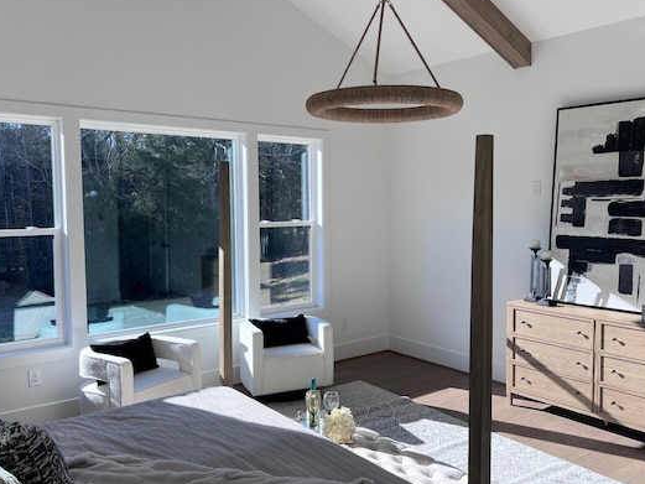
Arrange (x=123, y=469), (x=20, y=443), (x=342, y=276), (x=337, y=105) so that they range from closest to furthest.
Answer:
(x=20, y=443), (x=123, y=469), (x=337, y=105), (x=342, y=276)

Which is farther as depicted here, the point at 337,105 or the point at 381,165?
the point at 381,165

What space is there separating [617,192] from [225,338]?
9.45ft

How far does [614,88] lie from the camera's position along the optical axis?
4090mm

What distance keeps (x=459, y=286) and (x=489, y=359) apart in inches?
132

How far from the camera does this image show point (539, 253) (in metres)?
4.40

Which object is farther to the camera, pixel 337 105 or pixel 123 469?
pixel 337 105

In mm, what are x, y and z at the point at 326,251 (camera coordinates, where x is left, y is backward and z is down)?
(-38, -5577, 95)

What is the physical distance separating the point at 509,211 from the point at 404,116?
7.65 ft

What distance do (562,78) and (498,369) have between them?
2.47m

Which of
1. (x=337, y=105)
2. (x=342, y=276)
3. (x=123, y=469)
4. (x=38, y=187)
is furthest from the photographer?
(x=342, y=276)

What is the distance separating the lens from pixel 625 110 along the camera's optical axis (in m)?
3.97

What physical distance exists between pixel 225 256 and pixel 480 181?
1960 millimetres

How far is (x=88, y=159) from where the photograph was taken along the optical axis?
14.3ft

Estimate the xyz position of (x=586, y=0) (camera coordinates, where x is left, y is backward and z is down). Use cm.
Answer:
(-184, -395, -168)

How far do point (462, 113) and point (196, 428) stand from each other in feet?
12.3

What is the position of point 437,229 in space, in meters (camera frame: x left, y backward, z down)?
(-1.10, -5.48, -0.12)

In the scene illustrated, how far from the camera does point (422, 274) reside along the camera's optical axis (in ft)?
18.6

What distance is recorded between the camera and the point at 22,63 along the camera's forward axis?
3.89 m

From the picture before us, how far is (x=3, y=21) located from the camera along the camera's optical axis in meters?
3.80

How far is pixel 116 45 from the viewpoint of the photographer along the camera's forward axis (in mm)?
4272

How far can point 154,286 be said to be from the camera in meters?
4.72

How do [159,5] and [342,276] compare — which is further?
[342,276]
